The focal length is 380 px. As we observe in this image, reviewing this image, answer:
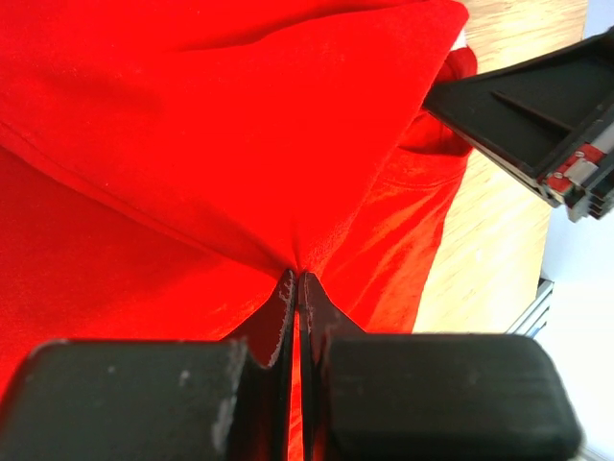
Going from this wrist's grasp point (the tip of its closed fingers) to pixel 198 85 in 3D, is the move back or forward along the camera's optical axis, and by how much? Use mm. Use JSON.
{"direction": "back", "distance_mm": 24}

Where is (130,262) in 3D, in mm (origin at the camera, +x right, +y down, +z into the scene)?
(-67, 11, 142)

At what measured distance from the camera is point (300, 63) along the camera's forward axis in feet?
0.470

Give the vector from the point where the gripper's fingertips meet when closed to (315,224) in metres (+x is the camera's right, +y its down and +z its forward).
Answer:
(0.006, -0.022, 0.005)

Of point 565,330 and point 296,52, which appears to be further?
point 565,330

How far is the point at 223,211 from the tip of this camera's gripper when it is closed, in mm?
39

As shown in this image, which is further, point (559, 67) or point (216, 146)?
point (559, 67)

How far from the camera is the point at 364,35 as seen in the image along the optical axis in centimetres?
15.3

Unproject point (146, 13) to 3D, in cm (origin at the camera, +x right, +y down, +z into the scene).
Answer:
(-4.9, -6.6, 11.3)

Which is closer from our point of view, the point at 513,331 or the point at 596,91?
the point at 596,91

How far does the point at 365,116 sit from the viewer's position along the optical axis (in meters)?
0.161

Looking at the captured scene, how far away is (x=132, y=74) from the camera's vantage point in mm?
113

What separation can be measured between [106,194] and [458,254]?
0.891 feet

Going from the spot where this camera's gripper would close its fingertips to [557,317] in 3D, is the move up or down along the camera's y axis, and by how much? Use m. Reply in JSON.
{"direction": "down", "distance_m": 0.104}

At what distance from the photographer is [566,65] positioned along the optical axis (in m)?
0.166

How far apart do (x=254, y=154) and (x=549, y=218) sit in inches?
16.46

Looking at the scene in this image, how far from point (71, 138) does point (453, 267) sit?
0.287 m

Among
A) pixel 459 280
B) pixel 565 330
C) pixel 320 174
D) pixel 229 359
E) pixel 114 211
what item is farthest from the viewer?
pixel 565 330

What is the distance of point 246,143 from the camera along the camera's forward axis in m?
0.140

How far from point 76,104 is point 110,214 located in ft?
0.125

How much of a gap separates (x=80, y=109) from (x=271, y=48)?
2.66 inches

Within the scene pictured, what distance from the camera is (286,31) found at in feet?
0.457

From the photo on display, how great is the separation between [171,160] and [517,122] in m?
0.152

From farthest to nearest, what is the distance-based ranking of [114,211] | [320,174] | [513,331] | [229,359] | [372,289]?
1. [513,331]
2. [372,289]
3. [320,174]
4. [114,211]
5. [229,359]

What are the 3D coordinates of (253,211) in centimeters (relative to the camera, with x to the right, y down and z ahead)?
(-2.1, -0.8, 14.4)

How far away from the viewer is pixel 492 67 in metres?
0.264

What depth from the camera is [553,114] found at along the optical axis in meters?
0.162
